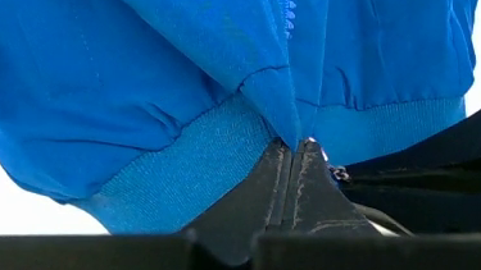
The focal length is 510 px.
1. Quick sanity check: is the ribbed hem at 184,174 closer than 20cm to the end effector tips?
Yes
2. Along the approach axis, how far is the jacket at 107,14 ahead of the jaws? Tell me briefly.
Roughly 8.1cm.
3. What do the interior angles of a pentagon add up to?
The interior angles of a pentagon add up to 540 degrees.
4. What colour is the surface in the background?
White.
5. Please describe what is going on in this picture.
A blue garment with a zip and a ribbed edge fills much of the view, lying against a white background. Dark gripper fingers reach up from the bottom and meet at a fold of the cloth. Another dark shape comes in from the right side.
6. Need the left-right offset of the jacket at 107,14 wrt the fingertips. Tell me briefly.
8.4cm to the left, approximately.
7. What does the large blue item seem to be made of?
It seems to be made of a smooth woven fabric with a ribbed knit edge.
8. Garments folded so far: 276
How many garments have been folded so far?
So far, 276 garments have been folded.
